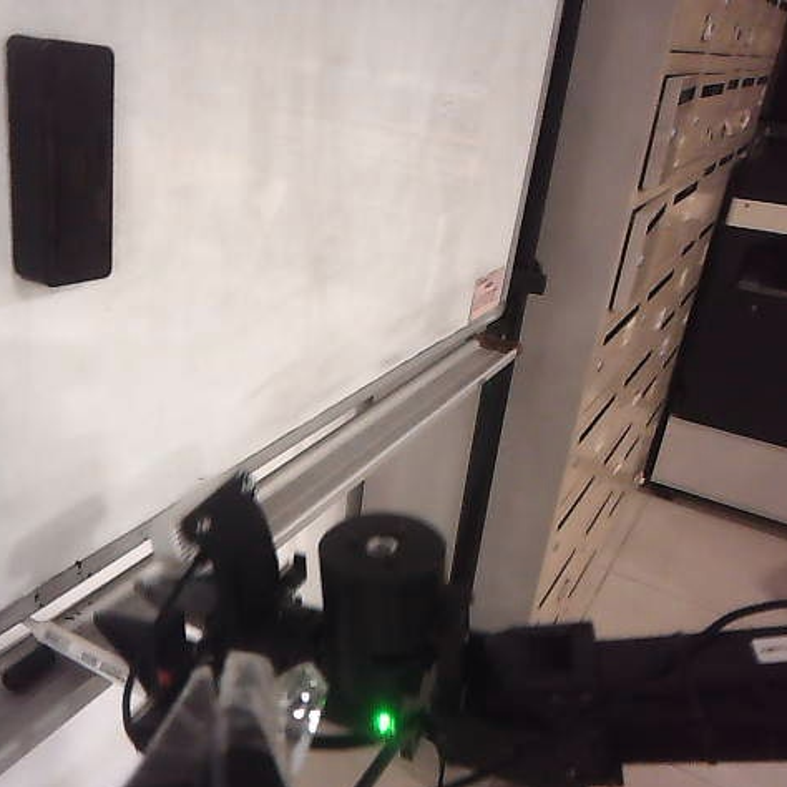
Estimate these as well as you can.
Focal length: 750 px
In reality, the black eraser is 2.1 inches wide.
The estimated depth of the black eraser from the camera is 15.5 inches.
